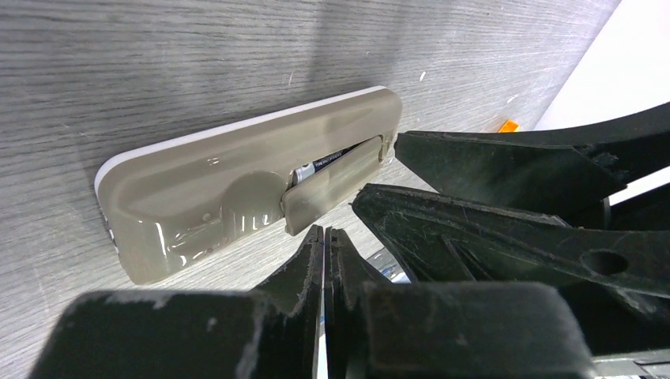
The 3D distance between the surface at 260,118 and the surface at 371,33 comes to 6.4 centimeters.
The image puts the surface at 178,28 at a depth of 8.9 centimeters.
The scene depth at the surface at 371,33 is 14.5 centimeters.
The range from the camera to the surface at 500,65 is 28.7 centimeters.
